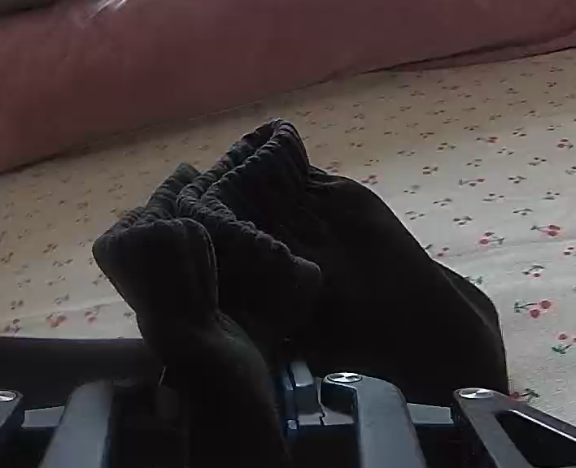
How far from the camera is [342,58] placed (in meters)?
0.630

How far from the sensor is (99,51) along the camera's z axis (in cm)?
61.4

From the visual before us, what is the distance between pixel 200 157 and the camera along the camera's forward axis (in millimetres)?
565

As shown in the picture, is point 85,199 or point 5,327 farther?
point 85,199

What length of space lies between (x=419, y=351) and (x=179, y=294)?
0.264 feet

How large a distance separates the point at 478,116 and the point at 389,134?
8.1cm

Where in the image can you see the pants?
[253,254]

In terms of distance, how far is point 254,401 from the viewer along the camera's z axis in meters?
0.092

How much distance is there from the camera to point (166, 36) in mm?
609

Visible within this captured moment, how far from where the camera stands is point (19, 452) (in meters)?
0.077

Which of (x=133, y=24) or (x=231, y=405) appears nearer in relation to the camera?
(x=231, y=405)

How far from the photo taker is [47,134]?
64.9cm

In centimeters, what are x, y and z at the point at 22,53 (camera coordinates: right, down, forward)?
(-30.6, -21.0, 63.1)

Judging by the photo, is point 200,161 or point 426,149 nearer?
point 426,149

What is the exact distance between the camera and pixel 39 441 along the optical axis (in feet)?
0.259

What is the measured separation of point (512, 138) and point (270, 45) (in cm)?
28.3

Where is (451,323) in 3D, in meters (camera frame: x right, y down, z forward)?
(0.045, 0.025, 0.160)

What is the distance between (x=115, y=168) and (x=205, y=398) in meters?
0.538
